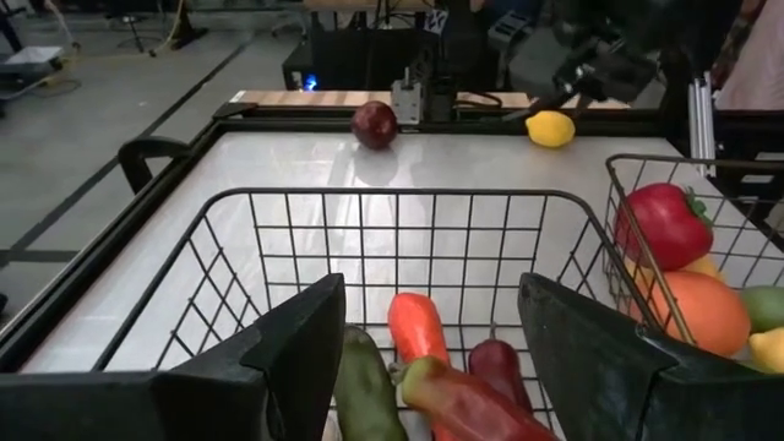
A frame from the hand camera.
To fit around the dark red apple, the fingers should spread 6.4 cm.
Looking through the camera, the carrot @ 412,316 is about 31.4 cm away.
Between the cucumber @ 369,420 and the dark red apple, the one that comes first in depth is the cucumber.
